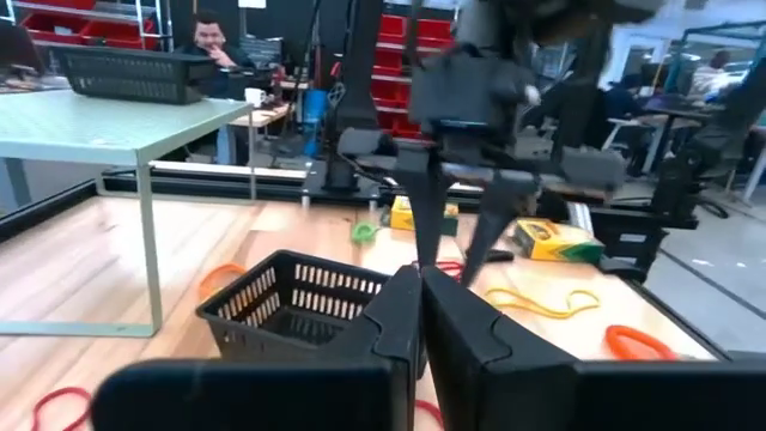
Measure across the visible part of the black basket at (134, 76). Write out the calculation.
Physical size: about 14.7 cm
Edge pixels: (62, 69), (198, 81)
Apparent size = sqrt((198 - 62)^2 + (81 - 69)^2) = 137 px
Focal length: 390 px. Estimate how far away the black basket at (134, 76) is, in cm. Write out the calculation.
Depth = focal length * physical size / apparent size = 390 * 14.7 / 137 = 41.8 cm
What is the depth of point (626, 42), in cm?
377.4
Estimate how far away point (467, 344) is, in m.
0.065
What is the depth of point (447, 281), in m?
0.092
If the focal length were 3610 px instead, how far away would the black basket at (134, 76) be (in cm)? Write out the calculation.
Depth = focal length * physical size / apparent size = 3610 * 14.7 / 137 = 387.4 cm
